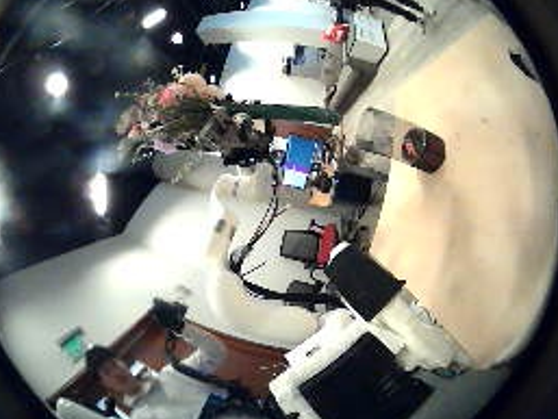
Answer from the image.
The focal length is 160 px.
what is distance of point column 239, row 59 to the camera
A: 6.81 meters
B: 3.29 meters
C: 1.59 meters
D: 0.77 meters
B: 3.29 meters
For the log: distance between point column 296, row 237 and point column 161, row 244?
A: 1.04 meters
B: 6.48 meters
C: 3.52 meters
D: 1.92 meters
D: 1.92 meters
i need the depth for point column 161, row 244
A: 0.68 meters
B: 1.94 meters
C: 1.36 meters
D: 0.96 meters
B: 1.94 meters
